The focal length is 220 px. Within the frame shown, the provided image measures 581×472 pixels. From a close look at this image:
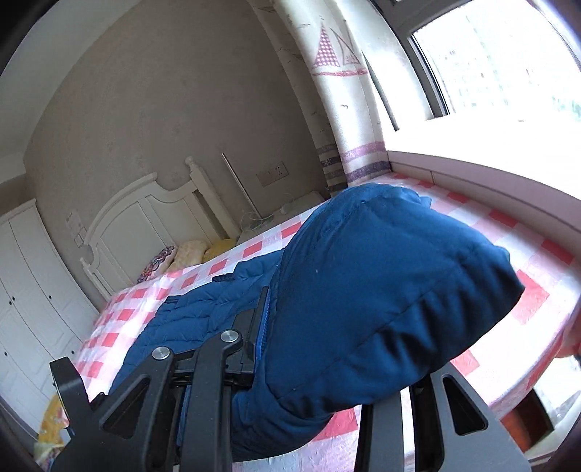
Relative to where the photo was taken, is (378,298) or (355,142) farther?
(355,142)

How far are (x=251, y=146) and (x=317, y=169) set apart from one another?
0.412 m

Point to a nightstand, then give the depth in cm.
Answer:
[298,203], 125.4 cm

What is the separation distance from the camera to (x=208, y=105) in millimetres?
1090

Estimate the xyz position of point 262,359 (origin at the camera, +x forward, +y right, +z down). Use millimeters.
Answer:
(70, -10, 42)

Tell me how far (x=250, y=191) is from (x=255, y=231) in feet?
0.913

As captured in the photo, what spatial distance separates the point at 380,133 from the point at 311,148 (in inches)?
29.46

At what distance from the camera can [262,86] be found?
106.8cm

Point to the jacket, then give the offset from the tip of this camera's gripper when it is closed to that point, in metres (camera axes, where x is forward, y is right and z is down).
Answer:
(381, 291), offset (-0.074, 0.023, -0.023)

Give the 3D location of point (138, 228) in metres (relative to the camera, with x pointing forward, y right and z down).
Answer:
(1.317, -1.086, -0.084)

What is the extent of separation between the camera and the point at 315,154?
1.254 metres

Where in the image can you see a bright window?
[508,55]

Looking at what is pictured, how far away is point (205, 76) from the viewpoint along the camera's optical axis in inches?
39.66

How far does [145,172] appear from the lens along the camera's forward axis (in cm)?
121.6

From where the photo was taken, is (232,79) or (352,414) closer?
(352,414)

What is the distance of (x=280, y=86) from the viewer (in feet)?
3.518

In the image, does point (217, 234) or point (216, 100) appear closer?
point (216, 100)

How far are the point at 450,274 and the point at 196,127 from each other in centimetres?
143.2

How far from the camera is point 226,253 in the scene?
2.173 feet

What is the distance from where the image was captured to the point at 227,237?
1384mm
